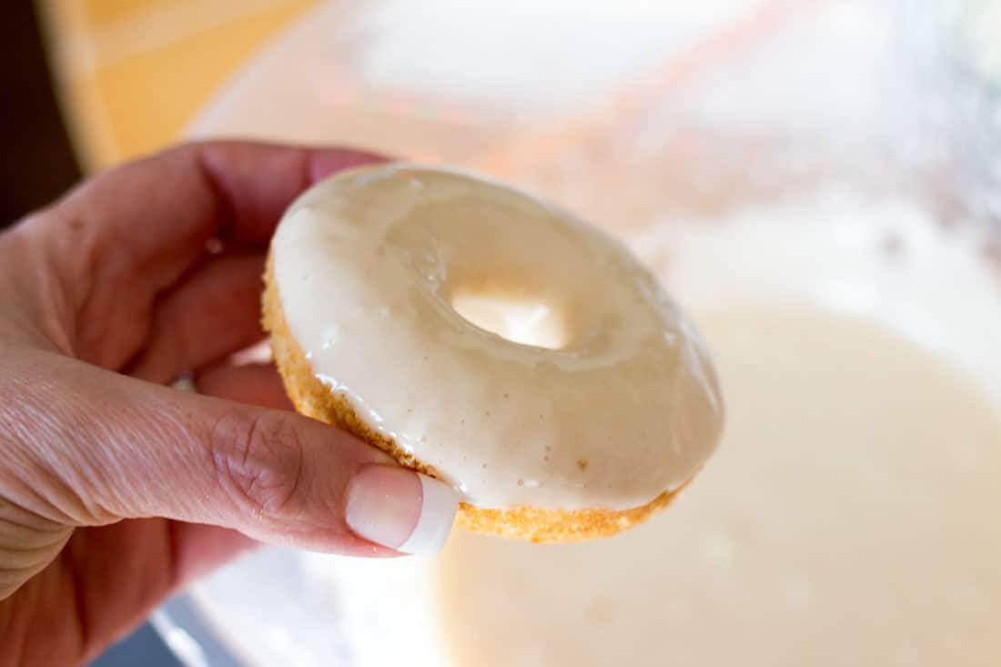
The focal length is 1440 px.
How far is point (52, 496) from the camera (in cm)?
20.8
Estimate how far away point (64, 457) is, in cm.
20.4
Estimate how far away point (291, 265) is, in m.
0.227
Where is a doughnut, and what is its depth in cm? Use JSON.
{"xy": [490, 348], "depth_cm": 21.9}
